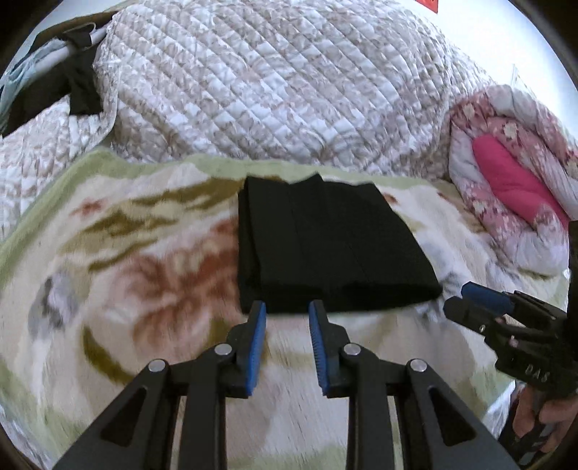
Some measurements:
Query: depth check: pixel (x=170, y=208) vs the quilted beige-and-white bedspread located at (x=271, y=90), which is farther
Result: The quilted beige-and-white bedspread located at (x=271, y=90).
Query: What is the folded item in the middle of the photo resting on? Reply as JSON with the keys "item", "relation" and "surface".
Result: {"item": "folded black cloth", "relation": "on", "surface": "floral blanket"}
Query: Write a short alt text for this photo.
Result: Black gripper facing folded dark fabric on a bed
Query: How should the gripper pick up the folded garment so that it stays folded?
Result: Pinch all the layers together and lift slowly.
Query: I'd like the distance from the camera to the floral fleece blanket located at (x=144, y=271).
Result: Approx. 199 mm.
